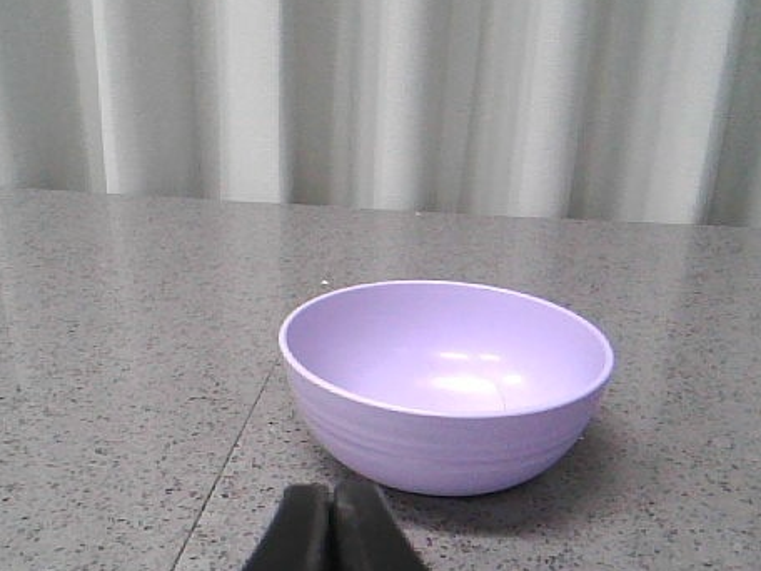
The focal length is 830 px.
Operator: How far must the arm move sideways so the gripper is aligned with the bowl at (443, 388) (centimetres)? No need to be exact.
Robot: Right by 6 centimetres
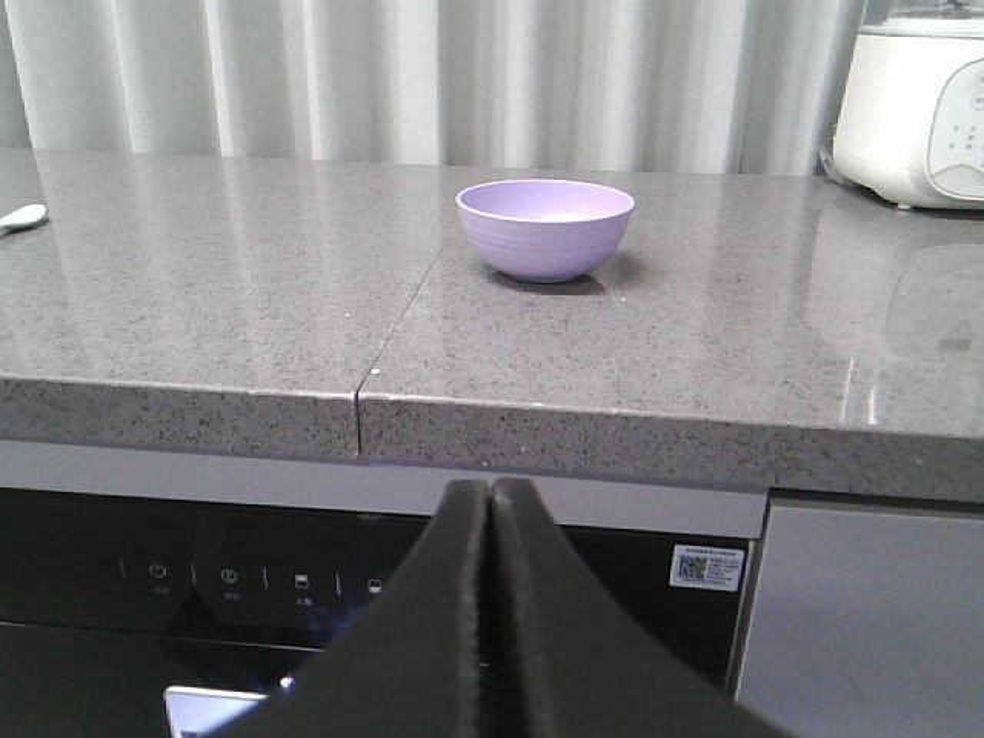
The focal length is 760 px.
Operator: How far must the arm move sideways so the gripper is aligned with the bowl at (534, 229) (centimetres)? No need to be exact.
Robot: Right by 4 centimetres
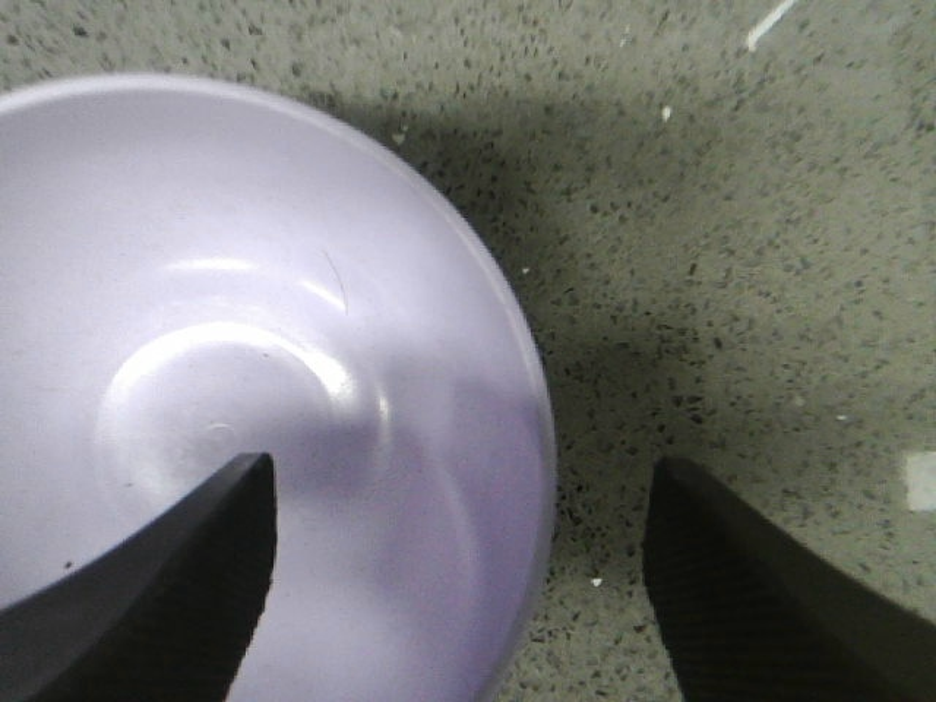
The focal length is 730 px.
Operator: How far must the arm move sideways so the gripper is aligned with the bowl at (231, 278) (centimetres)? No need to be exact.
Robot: Left by 5 centimetres
